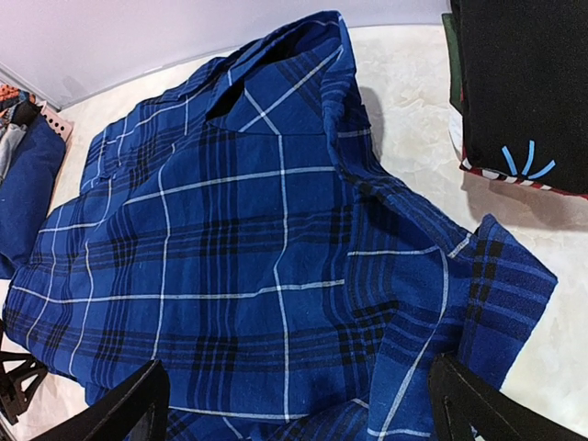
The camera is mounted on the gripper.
My fingers vs the navy garment at column 240, row 245: how far apart, left to right? Round it. Tell me briefly. Answer: Close to 5 cm left.
My fingers vs the black garment at column 524, row 46: how far apart, left to right? Round it. Tell me briefly. Answer: Close to 14 cm right.
How far does the TCP still need to travel forward to reach the level of the black garment at column 524, row 46? Round it. Tell me briefly. Answer: Roughly 11 cm.
